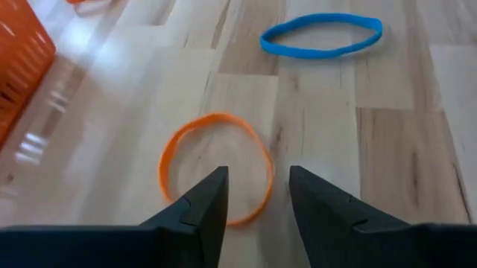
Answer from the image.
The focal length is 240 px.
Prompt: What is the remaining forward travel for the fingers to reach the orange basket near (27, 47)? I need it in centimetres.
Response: 6.9 cm

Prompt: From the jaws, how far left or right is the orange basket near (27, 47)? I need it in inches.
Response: 5.9 in to the left

